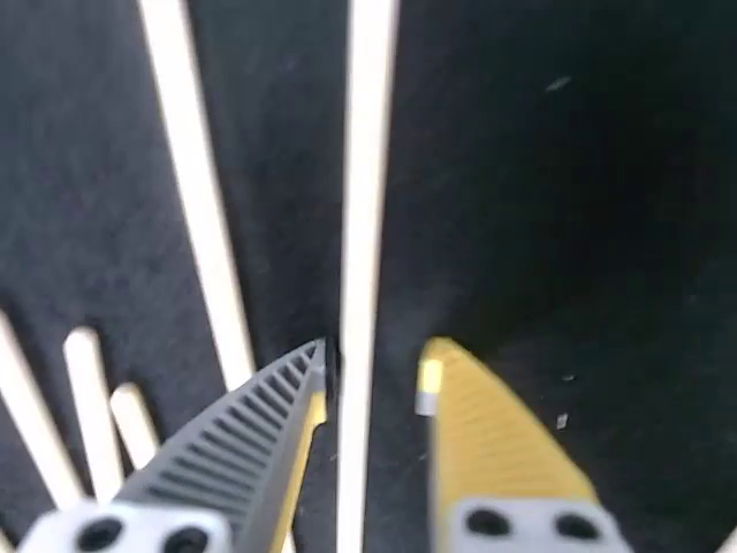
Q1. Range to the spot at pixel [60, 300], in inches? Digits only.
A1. 5

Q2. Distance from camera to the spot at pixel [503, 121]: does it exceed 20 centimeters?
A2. Nope.

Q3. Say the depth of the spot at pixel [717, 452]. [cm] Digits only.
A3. 15

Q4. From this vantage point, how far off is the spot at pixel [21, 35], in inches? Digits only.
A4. 4

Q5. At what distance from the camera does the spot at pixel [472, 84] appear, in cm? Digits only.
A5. 10

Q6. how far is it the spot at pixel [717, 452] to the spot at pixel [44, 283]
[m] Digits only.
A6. 0.18

